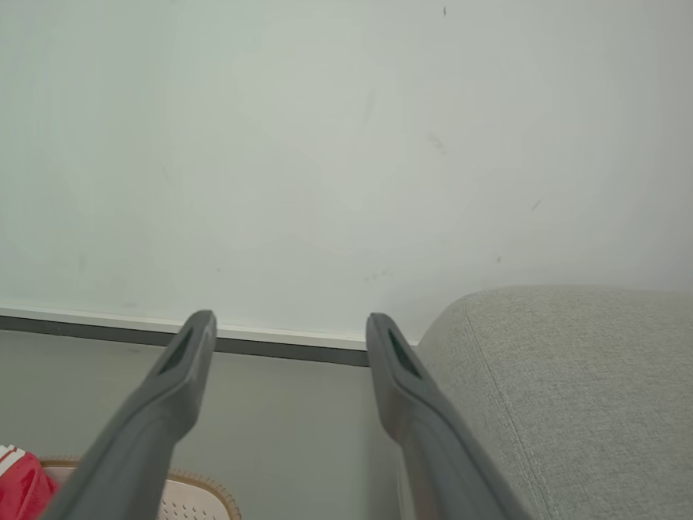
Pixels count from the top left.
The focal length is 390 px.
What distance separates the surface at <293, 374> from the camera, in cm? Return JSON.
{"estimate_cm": 73.5}
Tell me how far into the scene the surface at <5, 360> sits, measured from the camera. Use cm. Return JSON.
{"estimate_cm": 68.5}
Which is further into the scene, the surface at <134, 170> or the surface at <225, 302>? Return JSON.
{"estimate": "surface at <225, 302>"}
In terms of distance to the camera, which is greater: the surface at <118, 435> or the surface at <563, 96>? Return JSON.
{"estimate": "surface at <563, 96>"}
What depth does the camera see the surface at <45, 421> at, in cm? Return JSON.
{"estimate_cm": 57.3}
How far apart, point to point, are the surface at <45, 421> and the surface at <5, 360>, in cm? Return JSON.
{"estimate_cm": 22.5}
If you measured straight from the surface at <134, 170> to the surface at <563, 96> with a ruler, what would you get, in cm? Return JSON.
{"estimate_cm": 63.2}
